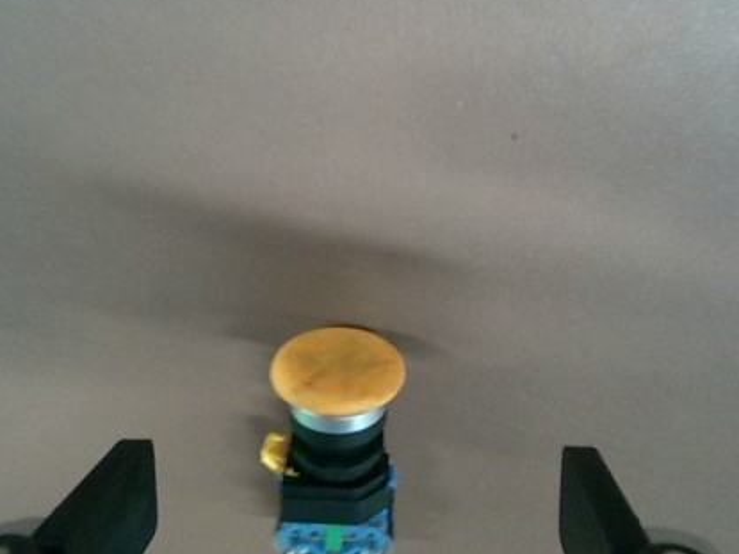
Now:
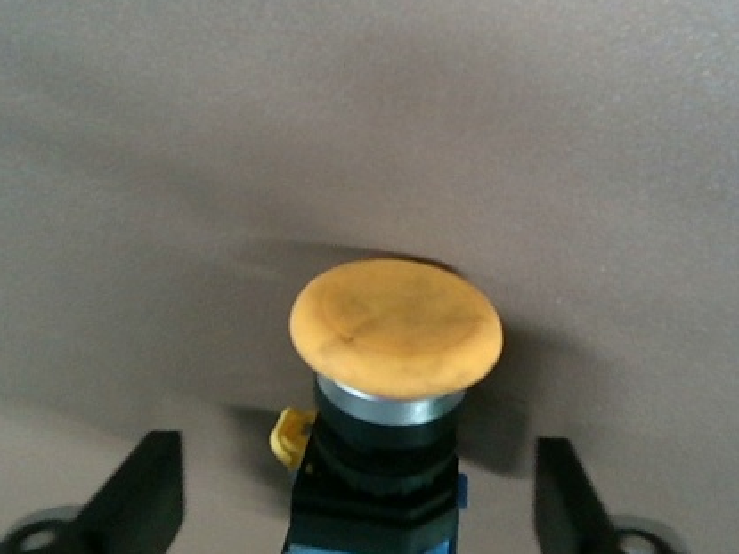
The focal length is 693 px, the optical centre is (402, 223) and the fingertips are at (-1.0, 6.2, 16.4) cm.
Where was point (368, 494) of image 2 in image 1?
[330, 481]
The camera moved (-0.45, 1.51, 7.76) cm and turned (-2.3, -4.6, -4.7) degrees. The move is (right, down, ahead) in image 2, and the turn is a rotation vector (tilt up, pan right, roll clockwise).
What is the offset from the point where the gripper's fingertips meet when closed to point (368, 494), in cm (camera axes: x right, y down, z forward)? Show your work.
In image 1: (330, 481)
Lens distortion: small
With the camera's turn undone = (330, 481) rotated by (2.3, 4.6, 4.7) degrees = (367, 444)
Disparity in y = 444 - 494 = -50 px
Pixels from centre = 444 - 223 = 221 px
Depth = (focal length * move down - pixels from centre * move ahead) / disparity = (693 * 1.51 - 221 * 7.76) / (-50) = (1046.43 - 1714.96) / (-50) = -668.53 / (-50) = 13.4 cm
Right of the camera = (x - centre x) * depth / focal length = (368 - 402) * 13.4 / 693 = -0.7 cm
Down from the camera = (y - centre y) * depth / focal length = (494 - 223) * 13.4 / 693 = 5.2 cm
From the fingertips = (right, down, depth) - fingertips = (-0.7, 5.2, 13.4) - (-1.0, 6.2, 16.4) = (0.3, -1.0, -3.0) cm
Is that point where the fingertips would close? maybe
